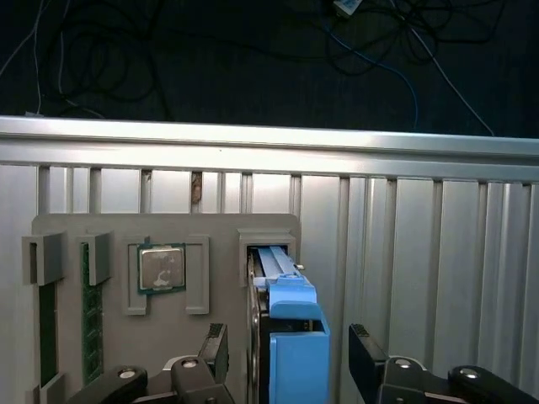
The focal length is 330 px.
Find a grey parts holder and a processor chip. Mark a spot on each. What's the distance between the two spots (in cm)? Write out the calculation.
Grey parts holder: at (148, 328), depth: about 25.8 cm
Processor chip: at (162, 263), depth: about 24.9 cm
Offset across the image: about 5.5 cm
Depth offset = 25.8 - 24.9 = 0.9 cm
Distance = sqrt(offset across the image^2 + depth offset^2) = sqrt(5.5^2 + 0.9^2) = 5.6 cm
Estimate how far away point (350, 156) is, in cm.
27.3
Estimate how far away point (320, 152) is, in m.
0.271
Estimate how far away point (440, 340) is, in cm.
28.1
